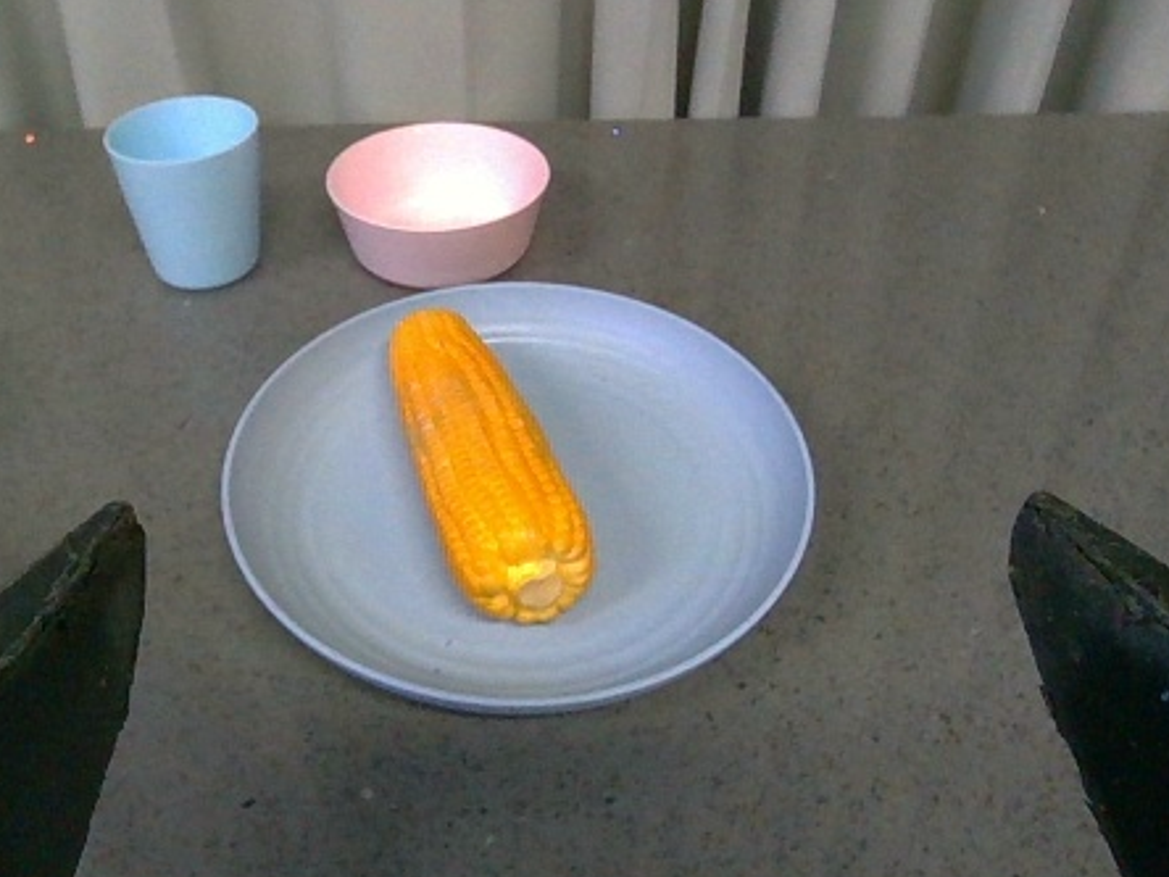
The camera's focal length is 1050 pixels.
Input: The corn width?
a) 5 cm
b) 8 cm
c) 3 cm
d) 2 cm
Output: a
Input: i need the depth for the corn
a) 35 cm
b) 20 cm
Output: a
